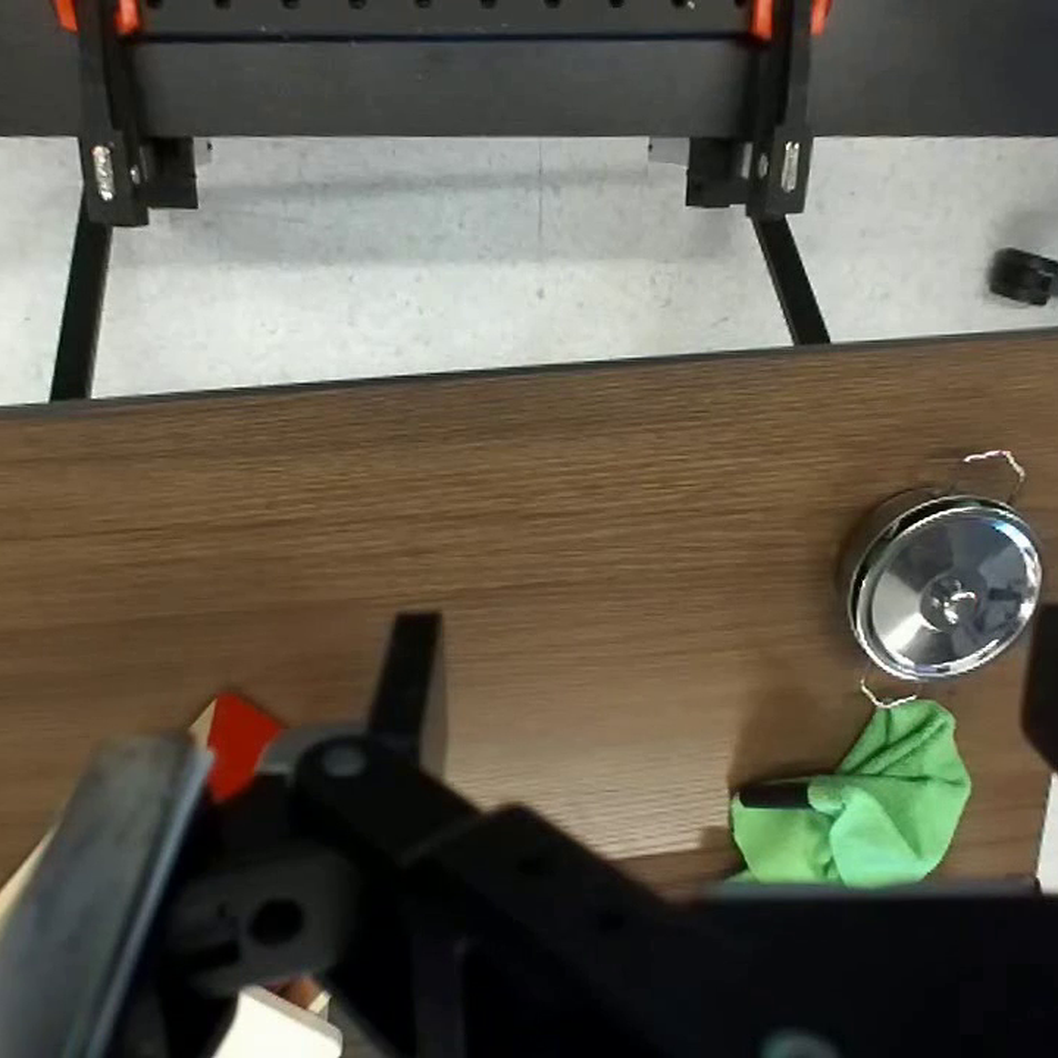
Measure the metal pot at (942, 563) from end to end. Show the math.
Physical size ≈ 9.9 cm
Edge pixels: (842, 585), (1039, 585)
Size in pixels = 1039 − 842 = 197 px
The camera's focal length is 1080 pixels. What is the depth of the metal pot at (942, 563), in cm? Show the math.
Depth = focal length × physical size ÷ size in pixels = 1080 × 9.9 ÷ 197 = 54.3 cm
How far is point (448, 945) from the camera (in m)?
0.092
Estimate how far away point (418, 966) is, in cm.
9.6
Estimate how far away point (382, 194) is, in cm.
117.6
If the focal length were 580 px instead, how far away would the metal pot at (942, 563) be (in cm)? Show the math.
Depth = focal length × physical size ÷ size in pixels = 580 × 9.9 ÷ 197 = 29.1 cm
